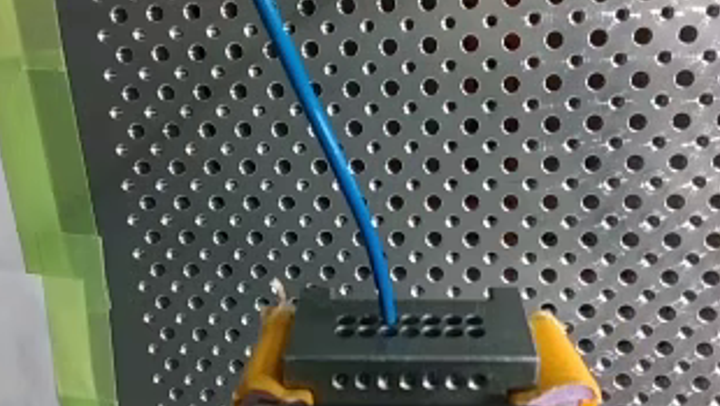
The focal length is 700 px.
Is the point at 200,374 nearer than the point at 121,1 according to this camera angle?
No

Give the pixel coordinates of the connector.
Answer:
(409,342)

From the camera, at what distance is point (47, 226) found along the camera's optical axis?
41.7 centimetres

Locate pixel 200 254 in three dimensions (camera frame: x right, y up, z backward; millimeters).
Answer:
(-90, -29, -403)

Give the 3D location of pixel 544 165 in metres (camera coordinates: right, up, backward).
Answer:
(0.094, 0.019, -0.354)

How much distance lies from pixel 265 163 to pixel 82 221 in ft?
0.385

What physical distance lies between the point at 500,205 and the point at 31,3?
0.877 ft

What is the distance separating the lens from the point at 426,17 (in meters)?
0.343

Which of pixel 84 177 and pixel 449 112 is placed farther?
pixel 84 177

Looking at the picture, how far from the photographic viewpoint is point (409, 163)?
36.4cm

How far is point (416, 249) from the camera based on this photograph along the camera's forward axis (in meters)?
0.375

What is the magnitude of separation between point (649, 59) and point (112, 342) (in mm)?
339

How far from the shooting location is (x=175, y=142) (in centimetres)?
38.7

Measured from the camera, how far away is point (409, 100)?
13.98 inches

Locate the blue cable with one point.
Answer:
(317, 124)

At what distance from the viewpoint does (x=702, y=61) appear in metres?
0.322

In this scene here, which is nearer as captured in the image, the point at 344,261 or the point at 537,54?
the point at 537,54

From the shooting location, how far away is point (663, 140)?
33.7 centimetres

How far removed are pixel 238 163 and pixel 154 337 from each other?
0.124 metres
